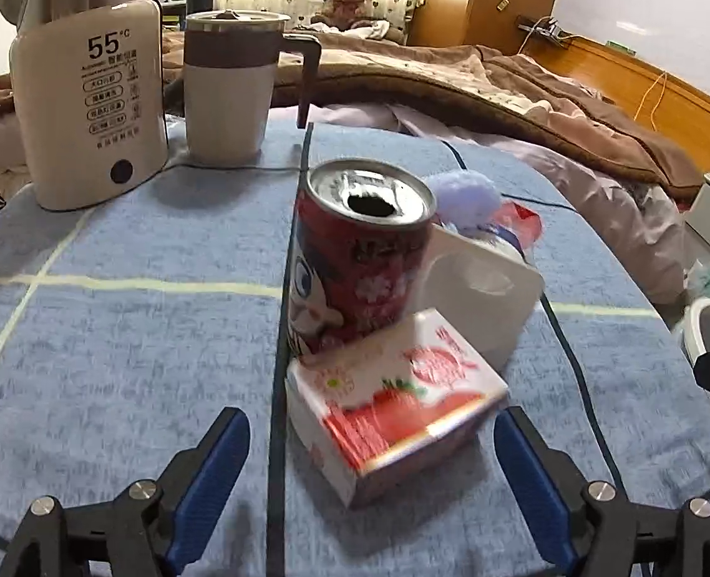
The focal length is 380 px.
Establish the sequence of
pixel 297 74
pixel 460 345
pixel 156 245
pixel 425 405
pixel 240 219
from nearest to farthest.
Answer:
pixel 425 405 < pixel 460 345 < pixel 156 245 < pixel 240 219 < pixel 297 74

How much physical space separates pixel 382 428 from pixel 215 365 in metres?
0.086

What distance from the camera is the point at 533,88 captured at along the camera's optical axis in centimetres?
125.5

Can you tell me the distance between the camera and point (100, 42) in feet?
0.598

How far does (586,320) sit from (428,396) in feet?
0.524

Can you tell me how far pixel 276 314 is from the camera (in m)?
0.192

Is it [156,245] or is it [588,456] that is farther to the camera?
[156,245]

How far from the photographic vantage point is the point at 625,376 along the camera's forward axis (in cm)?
19.1

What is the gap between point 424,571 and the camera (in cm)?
10.9

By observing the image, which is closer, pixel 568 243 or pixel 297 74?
pixel 568 243

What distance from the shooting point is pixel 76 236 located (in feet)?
0.708

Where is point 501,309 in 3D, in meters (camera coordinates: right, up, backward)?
(0.067, -0.009, -0.165)

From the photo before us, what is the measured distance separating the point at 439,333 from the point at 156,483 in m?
0.117

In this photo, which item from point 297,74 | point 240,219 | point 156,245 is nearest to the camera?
point 156,245

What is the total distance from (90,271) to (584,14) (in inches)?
92.82

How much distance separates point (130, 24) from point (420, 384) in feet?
0.993

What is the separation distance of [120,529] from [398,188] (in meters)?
0.134

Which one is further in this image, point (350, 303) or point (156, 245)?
point (156, 245)

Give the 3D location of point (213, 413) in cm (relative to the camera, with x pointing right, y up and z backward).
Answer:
(-6.0, -5.1, -14.7)

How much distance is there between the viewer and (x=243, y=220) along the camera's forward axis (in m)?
0.251

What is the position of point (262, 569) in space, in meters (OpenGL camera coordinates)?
(-0.033, -0.095, -0.103)

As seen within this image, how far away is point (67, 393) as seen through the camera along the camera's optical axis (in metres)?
0.136

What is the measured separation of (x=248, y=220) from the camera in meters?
0.250
